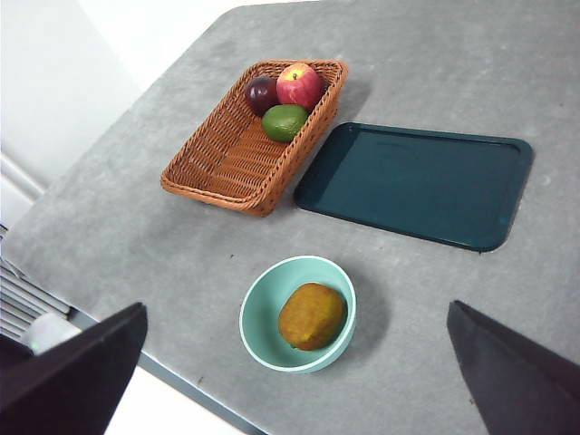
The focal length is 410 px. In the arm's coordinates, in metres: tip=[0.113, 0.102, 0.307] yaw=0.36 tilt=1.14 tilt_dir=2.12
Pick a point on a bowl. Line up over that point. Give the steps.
Bowl: at (264, 340)
Going straight down, the gripper lands: below the image
Offset right in the image ≈ -0.135 m
Offset up in the image ≈ 0.124 m
Image right, in the arm's axes = (cos(yaw), sin(yaw)) = (cos(0.36), sin(0.36)) = (0.936, 0.352)
Image up, in the arm's axes = (-sin(yaw), cos(yaw)) = (-0.352, 0.936)
Move = offset right × image right + offset up × image up = -0.135 × (0.936, 0.352) + 0.124 × (-0.352, 0.936) = (-0.170, 0.069) m
New position = tip + move = (0.113, 0.102) + (-0.170, 0.069) = (-0.057, 0.171) m
Distance to move = √((-0.170)² + 0.069²) = 0.183 m
Lined up before the move (within 0.02 m)? 0.183 ≥ 0.02, so no
